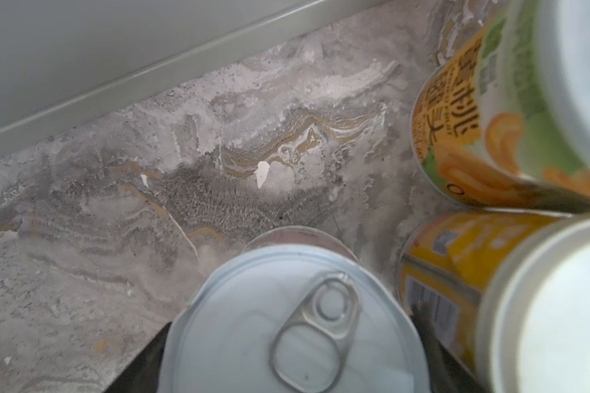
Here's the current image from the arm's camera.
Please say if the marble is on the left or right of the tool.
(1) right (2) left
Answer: (2)
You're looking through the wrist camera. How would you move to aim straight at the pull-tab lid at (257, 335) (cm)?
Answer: left by 0.8 cm, up by 1.7 cm
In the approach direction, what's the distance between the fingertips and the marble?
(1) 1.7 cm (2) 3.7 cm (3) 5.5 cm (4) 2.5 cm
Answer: (3)
